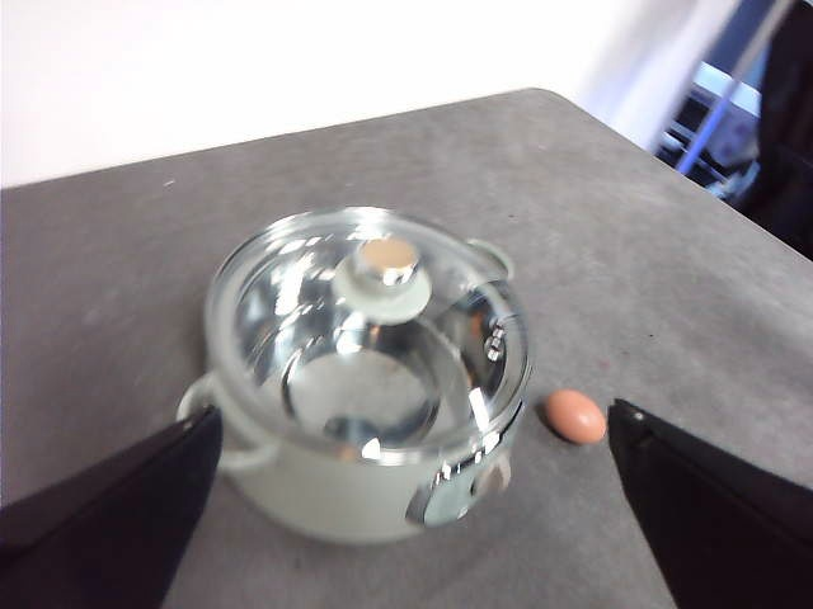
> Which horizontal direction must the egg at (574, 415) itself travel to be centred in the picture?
Left
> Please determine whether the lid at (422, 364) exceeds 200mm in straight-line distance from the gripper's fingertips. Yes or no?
Yes
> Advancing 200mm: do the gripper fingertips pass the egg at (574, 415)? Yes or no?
No
